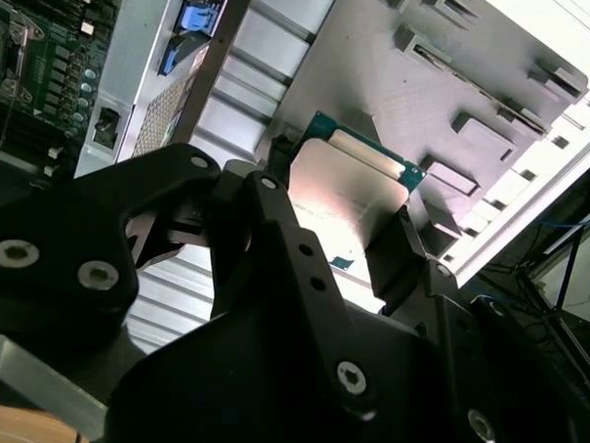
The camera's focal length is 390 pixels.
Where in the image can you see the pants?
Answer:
No pants in view, so I can't say.
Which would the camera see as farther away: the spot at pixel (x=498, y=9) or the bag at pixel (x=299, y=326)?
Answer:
I can't see the bag here.
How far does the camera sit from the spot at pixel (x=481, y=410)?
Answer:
Around 7.0 cm
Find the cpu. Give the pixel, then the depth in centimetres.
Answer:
(x=352, y=185), 14.3 cm
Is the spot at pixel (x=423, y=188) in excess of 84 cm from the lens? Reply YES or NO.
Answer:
NO
